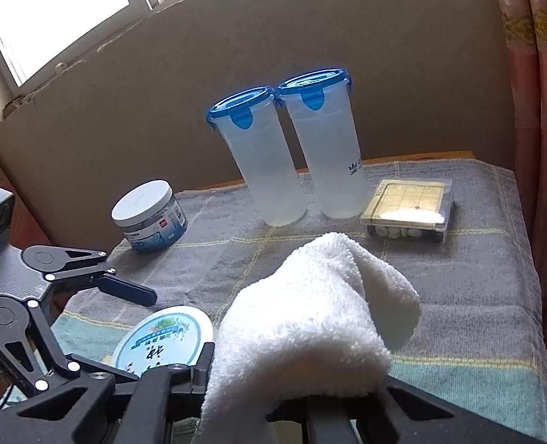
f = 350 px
depth at the point at column 106, row 85 - 82.0 centimetres
sensor-to-point at column 445, row 278 distance - 29.4 centimetres
the point at column 6, row 335 observed depth - 17.2 centimetres
the point at column 150, row 262 distance from the point at column 535, row 278 - 49.5 centimetres
